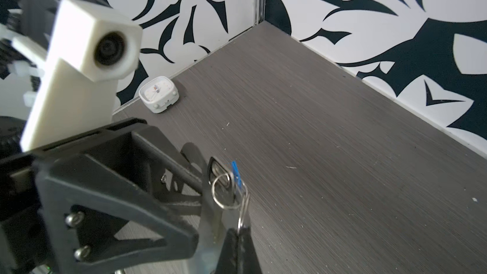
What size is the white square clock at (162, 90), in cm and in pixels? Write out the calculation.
True size ~ 9.0 cm
Edge pixels: (145, 104), (173, 83)
Apparent size = sqrt((173 - 145)**2 + (104 - 83)**2) = 35 px
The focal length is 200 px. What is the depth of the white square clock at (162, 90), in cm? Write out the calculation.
Depth = focal length * true size / apparent size = 200 * 9.0 / 35 = 51.4 cm
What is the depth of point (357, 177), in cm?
42.6
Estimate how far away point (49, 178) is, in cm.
9.6
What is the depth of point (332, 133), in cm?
48.6
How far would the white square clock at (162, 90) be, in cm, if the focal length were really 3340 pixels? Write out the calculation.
Depth = focal length * true size / apparent size = 3340 * 9.0 / 35 = 858.9 cm
